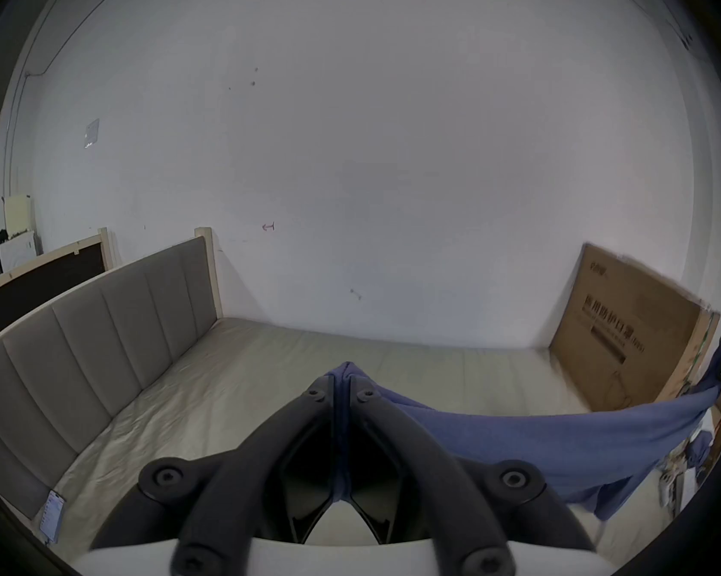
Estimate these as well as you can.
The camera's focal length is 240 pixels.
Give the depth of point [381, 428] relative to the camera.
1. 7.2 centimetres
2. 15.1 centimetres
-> 1. 7.2 centimetres
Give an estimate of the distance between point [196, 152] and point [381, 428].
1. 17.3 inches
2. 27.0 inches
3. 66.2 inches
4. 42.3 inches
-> 4. 42.3 inches
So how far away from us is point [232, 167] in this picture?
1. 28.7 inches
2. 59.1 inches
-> 1. 28.7 inches
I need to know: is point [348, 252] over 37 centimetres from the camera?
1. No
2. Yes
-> 2. Yes
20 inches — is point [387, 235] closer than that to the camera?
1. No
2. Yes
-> 1. No
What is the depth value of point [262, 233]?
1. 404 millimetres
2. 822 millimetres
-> 2. 822 millimetres
